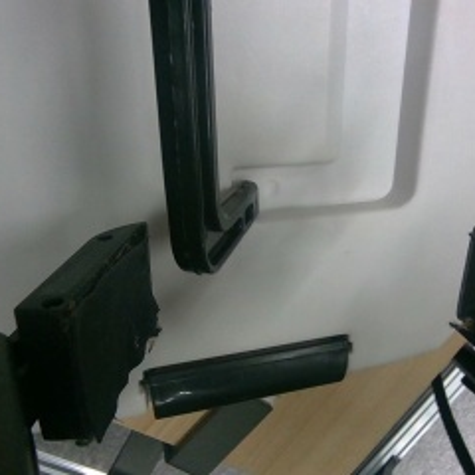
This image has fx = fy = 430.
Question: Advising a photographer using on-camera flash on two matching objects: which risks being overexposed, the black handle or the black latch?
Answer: The black handle

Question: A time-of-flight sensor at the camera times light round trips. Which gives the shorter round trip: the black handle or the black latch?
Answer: The black handle

